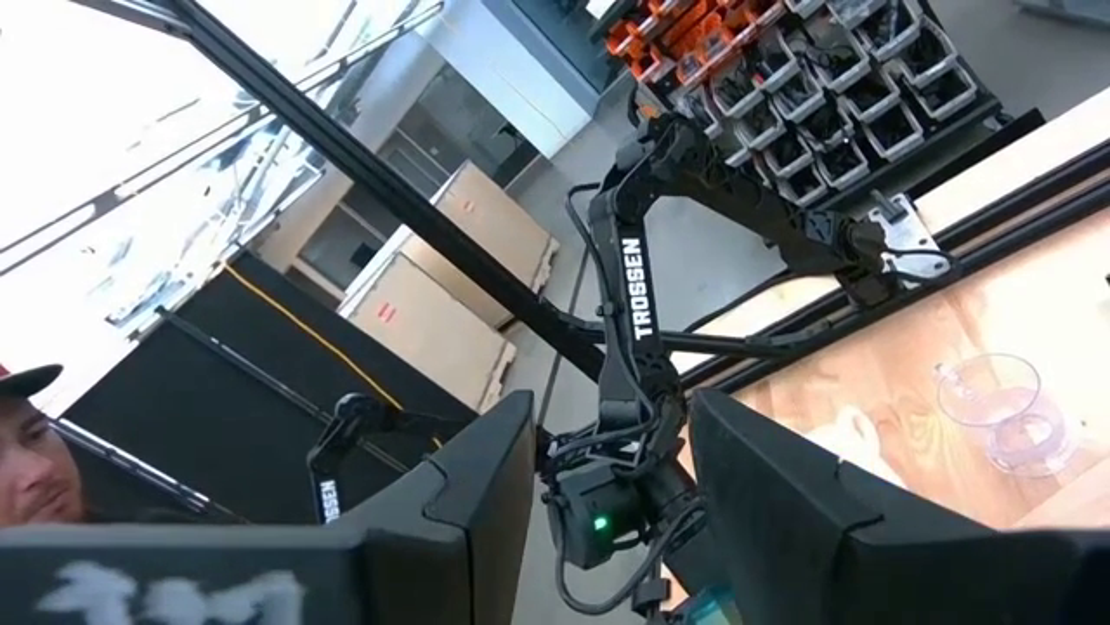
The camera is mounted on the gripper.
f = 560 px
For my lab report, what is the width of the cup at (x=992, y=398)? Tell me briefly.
About 8 cm, judging by the image.

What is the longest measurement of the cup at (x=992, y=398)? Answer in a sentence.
That's around 14 cm.

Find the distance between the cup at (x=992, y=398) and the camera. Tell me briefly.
Approximately 53 cm.

